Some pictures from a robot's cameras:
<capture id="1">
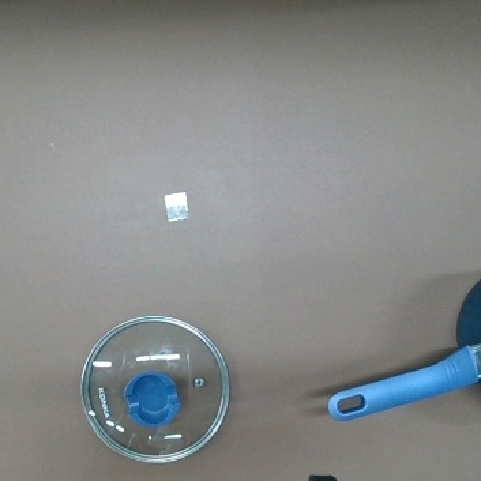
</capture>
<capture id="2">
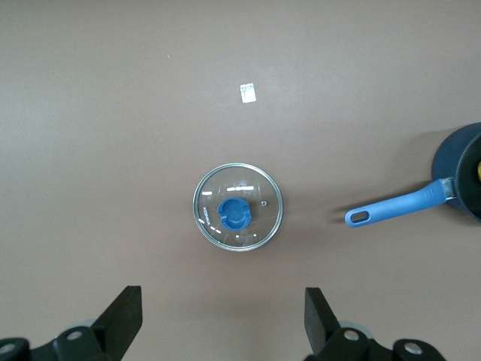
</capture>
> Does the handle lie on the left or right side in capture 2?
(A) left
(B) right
B
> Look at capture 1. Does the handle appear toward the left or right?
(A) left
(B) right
B
